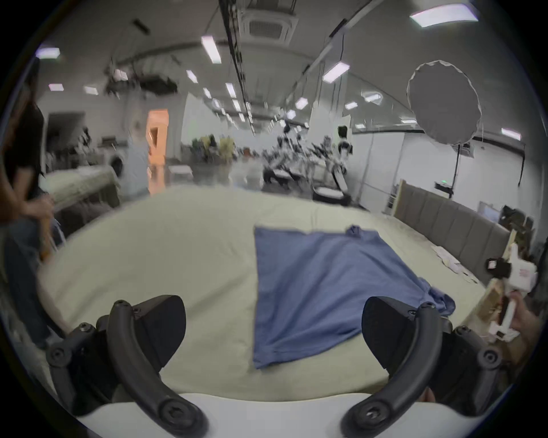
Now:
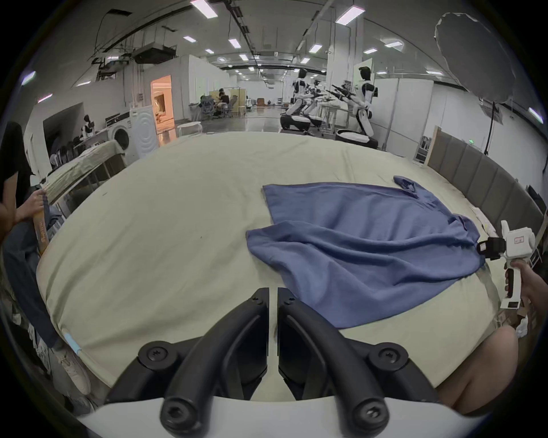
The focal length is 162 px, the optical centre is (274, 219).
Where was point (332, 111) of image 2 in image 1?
[311, 166]
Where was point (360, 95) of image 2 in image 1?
[336, 153]
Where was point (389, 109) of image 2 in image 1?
[364, 163]
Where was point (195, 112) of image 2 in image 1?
[185, 154]
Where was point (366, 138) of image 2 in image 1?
[340, 193]
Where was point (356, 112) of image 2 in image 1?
[332, 169]
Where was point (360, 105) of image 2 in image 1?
[335, 163]
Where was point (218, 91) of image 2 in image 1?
[209, 137]
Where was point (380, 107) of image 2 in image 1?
[355, 162]
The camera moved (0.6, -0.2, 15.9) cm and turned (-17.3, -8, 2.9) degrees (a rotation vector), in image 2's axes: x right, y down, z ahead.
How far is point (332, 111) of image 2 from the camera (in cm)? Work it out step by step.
Same point in image 1: (311, 166)
Lens distortion: too large to triangulate
Estimated depth ≈ 335.7 cm
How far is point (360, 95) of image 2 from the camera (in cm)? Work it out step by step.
Same point in image 1: (336, 153)
Lens distortion: too large to triangulate
Estimated depth ≈ 183.0 cm
